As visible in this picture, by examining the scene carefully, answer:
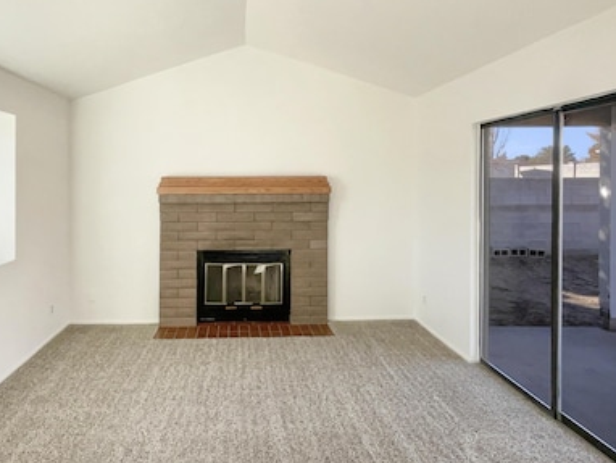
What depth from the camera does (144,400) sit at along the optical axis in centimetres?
364

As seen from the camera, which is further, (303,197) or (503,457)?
(303,197)

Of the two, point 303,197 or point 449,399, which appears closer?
point 449,399

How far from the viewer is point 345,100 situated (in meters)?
6.09

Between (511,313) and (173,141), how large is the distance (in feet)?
11.6

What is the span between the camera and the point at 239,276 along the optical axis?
5.86 meters

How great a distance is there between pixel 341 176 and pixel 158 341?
2477 millimetres

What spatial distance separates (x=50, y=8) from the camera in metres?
3.24

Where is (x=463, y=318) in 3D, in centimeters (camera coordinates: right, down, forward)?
(126, 72, 489)

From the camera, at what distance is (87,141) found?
5784mm

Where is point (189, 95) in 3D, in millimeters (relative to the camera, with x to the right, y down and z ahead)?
(-1210, -1366, 5893)

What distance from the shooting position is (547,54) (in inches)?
140

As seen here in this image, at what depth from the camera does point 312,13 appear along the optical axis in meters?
4.39

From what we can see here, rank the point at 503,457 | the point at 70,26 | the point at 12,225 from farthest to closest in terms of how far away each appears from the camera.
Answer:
the point at 12,225 → the point at 70,26 → the point at 503,457

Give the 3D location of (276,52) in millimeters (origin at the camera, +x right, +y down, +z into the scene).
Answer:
(-331, -1781, 5929)

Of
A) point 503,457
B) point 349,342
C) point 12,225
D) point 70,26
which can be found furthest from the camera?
point 349,342

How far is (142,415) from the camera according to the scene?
3.39m

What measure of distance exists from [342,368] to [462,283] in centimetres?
127

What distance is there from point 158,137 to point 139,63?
0.84 metres

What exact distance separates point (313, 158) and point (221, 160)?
3.08ft

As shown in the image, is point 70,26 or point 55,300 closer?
point 70,26

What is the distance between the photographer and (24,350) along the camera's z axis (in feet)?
14.5

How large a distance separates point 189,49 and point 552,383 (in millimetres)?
4011
